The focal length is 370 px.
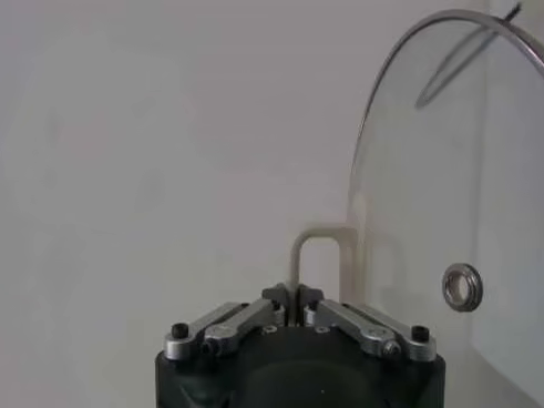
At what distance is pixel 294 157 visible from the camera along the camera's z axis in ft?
1.693

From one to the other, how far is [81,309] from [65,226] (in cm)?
12.4

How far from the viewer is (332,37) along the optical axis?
0.513 meters

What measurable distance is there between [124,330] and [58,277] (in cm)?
12.5

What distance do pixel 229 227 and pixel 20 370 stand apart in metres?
0.381

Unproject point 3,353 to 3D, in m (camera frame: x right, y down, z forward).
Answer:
(-0.400, 0.222, 0.535)

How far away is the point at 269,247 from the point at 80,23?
0.412 metres

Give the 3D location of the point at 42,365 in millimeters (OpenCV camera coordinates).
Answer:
(-340, 239, 532)

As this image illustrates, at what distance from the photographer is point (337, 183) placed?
0.516 metres

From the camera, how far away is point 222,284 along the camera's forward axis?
523 millimetres

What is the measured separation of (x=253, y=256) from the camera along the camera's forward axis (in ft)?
1.706

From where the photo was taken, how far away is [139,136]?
51.8 cm

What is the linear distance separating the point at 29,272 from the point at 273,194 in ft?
1.234

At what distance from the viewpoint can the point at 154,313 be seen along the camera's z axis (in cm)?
52.6

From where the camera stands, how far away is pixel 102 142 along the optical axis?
0.517 metres

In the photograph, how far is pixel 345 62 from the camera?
0.514 metres

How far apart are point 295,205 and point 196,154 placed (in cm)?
15.8

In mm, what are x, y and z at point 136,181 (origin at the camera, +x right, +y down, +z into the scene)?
(-194, -32, 521)
